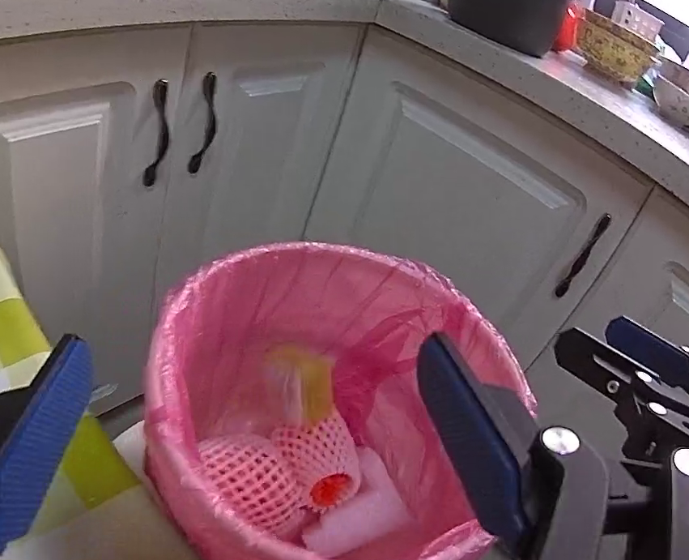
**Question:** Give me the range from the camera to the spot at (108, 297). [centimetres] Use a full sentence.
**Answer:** Along the camera's viewing axis, the spot at (108, 297) is 59.5 cm out.

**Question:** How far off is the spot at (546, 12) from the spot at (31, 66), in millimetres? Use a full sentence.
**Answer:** Going straight from the spot at (31, 66) to the spot at (546, 12) covers 590 mm.

